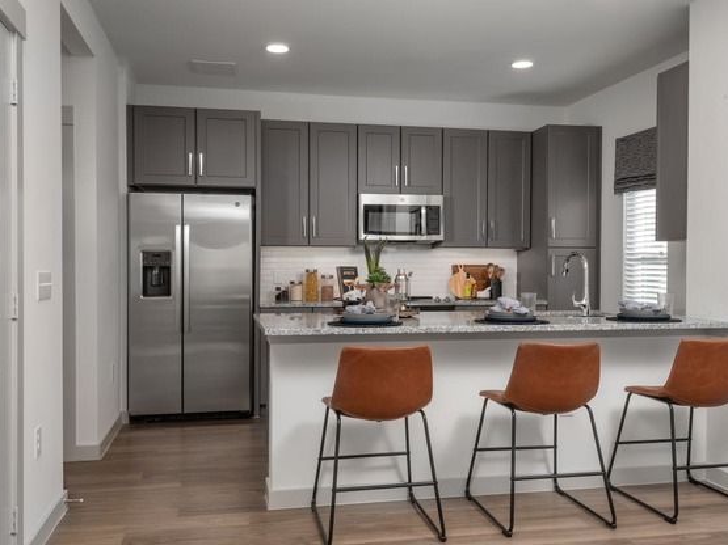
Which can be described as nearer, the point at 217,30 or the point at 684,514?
the point at 684,514

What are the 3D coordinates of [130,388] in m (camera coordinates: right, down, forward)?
(-1.79, 0.89, 5.21)

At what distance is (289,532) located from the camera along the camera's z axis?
307 cm

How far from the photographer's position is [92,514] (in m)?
3.31

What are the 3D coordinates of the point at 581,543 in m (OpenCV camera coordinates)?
(0.96, 1.19, 2.96)

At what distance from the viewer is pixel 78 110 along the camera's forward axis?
13.4 feet

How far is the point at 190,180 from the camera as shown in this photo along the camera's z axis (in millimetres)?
5381

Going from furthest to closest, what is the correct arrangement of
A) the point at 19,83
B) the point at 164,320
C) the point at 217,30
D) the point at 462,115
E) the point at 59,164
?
the point at 462,115 → the point at 164,320 → the point at 217,30 → the point at 59,164 → the point at 19,83

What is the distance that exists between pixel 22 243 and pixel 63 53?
1.84 meters

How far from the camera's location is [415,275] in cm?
619

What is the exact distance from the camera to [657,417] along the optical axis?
3805 millimetres

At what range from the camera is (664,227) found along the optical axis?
4191 mm

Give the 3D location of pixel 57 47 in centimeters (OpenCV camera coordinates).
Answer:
(-147, -108, 325)

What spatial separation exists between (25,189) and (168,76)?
119 inches

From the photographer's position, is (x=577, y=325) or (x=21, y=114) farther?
(x=577, y=325)

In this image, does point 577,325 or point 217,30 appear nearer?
point 577,325

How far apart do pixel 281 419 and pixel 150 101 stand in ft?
11.5

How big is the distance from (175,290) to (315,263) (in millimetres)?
1305

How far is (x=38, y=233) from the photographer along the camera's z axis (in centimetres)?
293

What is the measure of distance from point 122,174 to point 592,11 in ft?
11.6

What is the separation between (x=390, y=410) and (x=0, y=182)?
177 cm

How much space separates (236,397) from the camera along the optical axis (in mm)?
5349

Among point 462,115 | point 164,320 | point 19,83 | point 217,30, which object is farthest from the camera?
point 462,115
